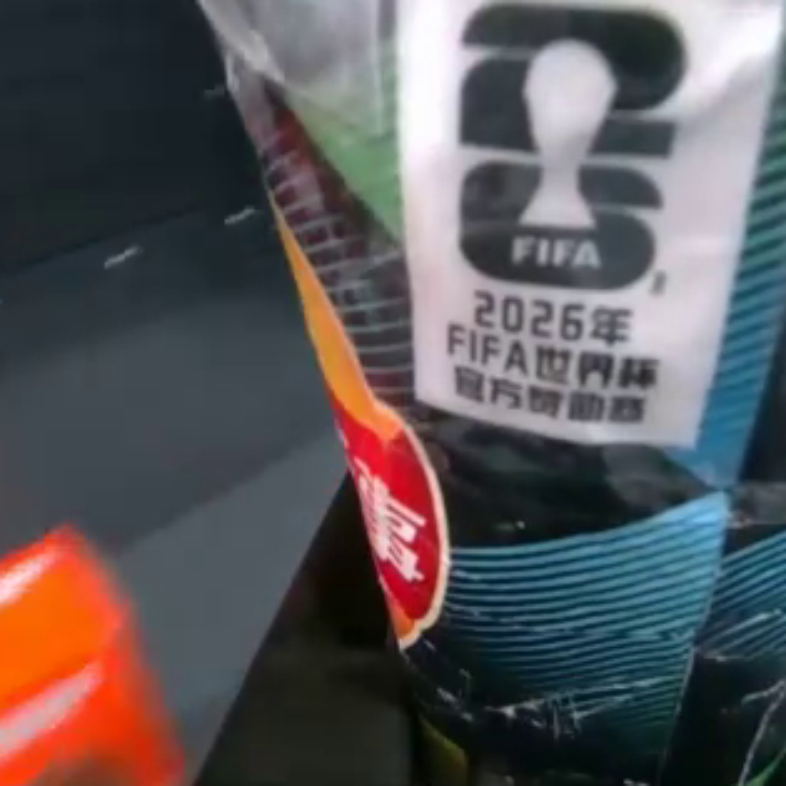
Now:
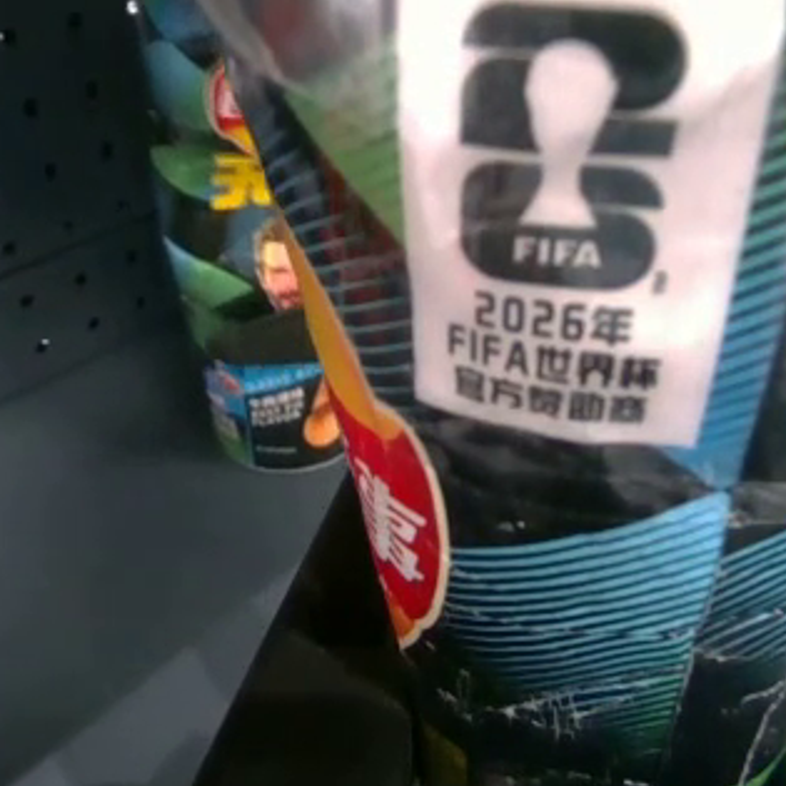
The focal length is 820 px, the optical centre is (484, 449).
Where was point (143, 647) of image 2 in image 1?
[304, 419]
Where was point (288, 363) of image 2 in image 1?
hidden
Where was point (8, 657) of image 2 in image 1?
[220, 417]
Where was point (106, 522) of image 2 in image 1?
[277, 354]
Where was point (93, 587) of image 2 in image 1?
[270, 387]
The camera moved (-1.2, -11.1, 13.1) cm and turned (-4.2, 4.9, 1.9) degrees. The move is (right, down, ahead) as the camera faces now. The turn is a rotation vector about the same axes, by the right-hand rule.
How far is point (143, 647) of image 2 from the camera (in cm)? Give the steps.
Same point in image 1: (304, 419)
Lens distortion: small
With the camera's turn undone = (304, 419) rotated by (4.2, -4.9, -1.9) degrees = (226, 364)
Disparity in y = 364 − 647 = -283 px
Pixels from centre = 364 − 449 = -85 px
Depth = (focal length × move down − pixels from centre × move ahead) ÷ disparity = (820 × (-11.1) − (-85) × 13.1) ÷ (-283) = (-9102 − (-1113.5)) ÷ (-283) = -7988.5 ÷ (-283) = 28.2 cm
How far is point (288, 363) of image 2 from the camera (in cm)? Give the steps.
Same point in image 1: hidden, so can't triangulate
Depth ≈ 30.9 cm
